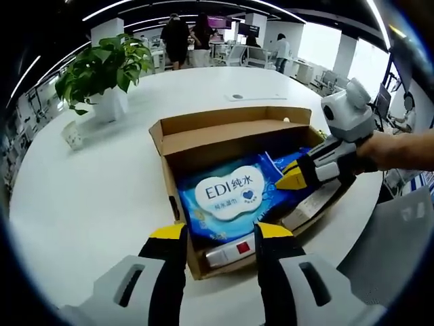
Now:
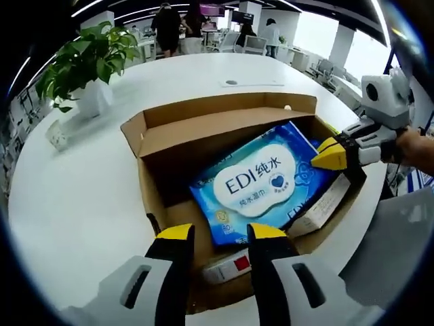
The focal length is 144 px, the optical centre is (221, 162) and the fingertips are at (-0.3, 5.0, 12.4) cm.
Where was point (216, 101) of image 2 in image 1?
[224, 114]
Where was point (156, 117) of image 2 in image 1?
[172, 126]
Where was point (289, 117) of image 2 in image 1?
[285, 128]
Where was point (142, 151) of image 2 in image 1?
[164, 151]
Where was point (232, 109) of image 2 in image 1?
[238, 121]
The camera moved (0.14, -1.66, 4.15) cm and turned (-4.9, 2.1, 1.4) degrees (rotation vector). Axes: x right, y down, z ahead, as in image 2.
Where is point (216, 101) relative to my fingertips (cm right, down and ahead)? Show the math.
Same point in image 1: (224, 114)
Lens distortion: small
Corrected for the turn = (224, 114) rotated by (4.9, -2.1, -1.4) degrees = (217, 100)
Shift in x = 217 - 216 = 1 px, too small to triangulate
Estimated depth: about 29.3 cm
Right of the camera: about -1.1 cm
Down from the camera: about -13.1 cm
Offset = (right, down, depth) - fingertips = (-1.1, -13.1, 29.3) - (-0.3, 5.0, 12.4) = (-0.8, -18.1, 16.9) cm
Between the fingers? no
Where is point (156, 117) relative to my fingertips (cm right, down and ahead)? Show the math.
Same point in image 1: (172, 126)
Lens distortion: too large to triangulate
Estimated depth: about 25.3 cm
Right of the camera: about -12.8 cm
Down from the camera: about -8.8 cm
Offset = (right, down, depth) - fingertips = (-12.8, -8.8, 25.3) - (-0.3, 5.0, 12.4) = (-12.5, -13.8, 12.9) cm
Between the fingers? no
